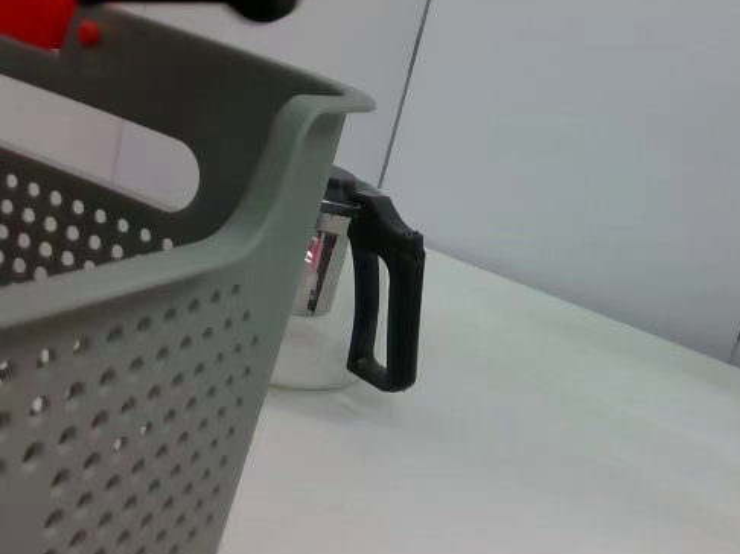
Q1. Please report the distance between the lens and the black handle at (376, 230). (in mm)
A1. It's 499 mm away.

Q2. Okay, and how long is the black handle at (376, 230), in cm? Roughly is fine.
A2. 11 cm end to end.

